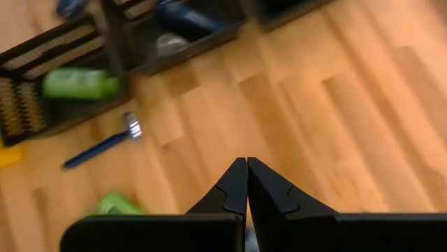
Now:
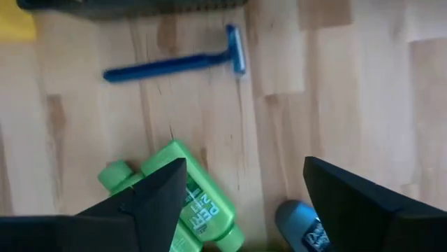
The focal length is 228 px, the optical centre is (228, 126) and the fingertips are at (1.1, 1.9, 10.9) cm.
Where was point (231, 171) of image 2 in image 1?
[155, 202]
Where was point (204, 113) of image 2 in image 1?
[129, 170]
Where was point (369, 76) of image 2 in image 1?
[221, 111]
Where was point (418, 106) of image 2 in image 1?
[258, 119]
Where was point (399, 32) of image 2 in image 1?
[230, 80]
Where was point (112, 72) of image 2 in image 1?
[68, 162]
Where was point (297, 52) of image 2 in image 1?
[173, 113]
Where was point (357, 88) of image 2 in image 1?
[216, 121]
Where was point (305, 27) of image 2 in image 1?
[174, 96]
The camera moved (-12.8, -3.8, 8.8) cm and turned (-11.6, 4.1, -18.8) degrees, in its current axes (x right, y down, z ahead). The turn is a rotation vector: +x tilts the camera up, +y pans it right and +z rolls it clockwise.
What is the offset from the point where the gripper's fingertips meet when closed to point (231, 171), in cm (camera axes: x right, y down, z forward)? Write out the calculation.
Match in image 1: (155, 202)
Lens distortion: small
With the camera's turn undone = (155, 202) rotated by (11.6, -4.1, 18.8) degrees = (126, 126)
Shift in x = 126 - 231 = -105 px
Pixels from centre = 126 - 228 = -102 px
Depth = (focal length · move right - pixels from centre · move ahead) / shift = (228 · (-12.8) - (-102) · 8.8) / (-105) = (-2918.4 - (-897.6)) / (-105) = -2020.8 / (-105) = 19.2 cm
Right of the camera = (x - centre x) · depth / focal length = (231 - 228) · 19.2 / 228 = 0.3 cm
Down from the camera = (y - centre y) · depth / focal length = (171 - 126) · 19.2 / 228 = 3.8 cm
From the fingertips = (right, down, depth) - fingertips = (0.3, 3.8, 19.2) - (1.1, 1.9, 10.9) = (-0.8, 1.9, 8.3) cm
Between the fingers? no
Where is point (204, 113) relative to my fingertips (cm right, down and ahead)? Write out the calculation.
Match in image 1: (129, 170)
Lens distortion: small
With the camera's turn undone = (129, 170) rotated by (11.6, -4.1, 18.8) degrees = (108, 87)
Shift in x = 108 - 204 = -96 px
Pixels from centre = 108 - 228 = -120 px
Depth = (focal length · move right - pixels from centre · move ahead) / shift = (228 · (-12.8) - (-120) · 8.8) / (-96) = (-2918.4 - (-1056)) / (-96) = -1862.4 / (-96) = 19.4 cm
Right of the camera = (x - centre x) · depth / focal length = (204 - 228) · 19.4 / 228 = -2.0 cm
Down from the camera = (y - centre y) · depth / focal length = (113 - 126) · 19.4 / 228 = -1.1 cm
From the fingertips = (right, down, depth) - fingertips = (-2.0, -1.1, 19.4) - (1.1, 1.9, 10.9) = (-3.1, -3.0, 8.5) cm
Between the fingers? no
